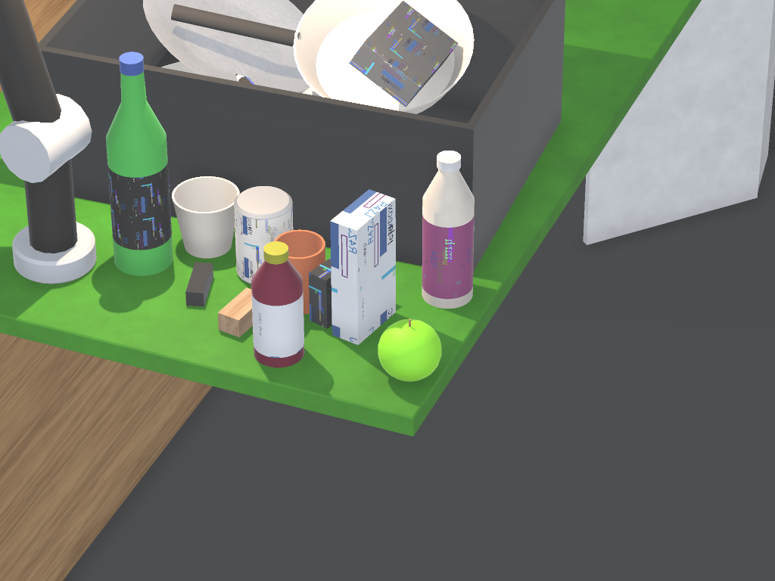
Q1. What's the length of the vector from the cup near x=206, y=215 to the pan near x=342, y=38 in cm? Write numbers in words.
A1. Thirty-six centimetres

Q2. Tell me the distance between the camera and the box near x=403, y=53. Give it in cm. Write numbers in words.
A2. Three hundred seventy-seven centimetres

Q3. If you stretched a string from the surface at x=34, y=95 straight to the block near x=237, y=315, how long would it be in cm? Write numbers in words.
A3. Thirty-seven centimetres

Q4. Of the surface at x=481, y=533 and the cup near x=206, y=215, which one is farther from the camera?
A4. The surface at x=481, y=533

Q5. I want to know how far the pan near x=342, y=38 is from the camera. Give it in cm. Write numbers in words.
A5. Three hundred ninety-two centimetres

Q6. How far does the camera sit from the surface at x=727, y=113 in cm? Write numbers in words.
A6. Five hundred forty-five centimetres

